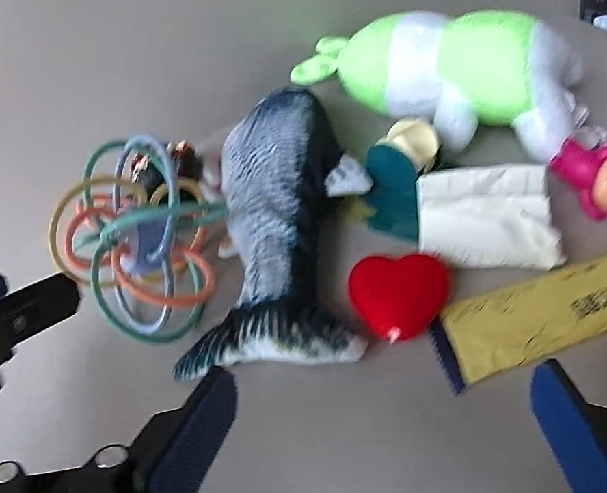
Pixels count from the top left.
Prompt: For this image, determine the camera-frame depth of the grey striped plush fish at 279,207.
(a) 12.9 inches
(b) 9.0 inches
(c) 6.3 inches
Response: (b) 9.0 inches

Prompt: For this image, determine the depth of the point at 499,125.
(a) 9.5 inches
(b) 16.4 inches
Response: (a) 9.5 inches

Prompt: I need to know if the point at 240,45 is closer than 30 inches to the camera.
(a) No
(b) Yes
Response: (b) Yes

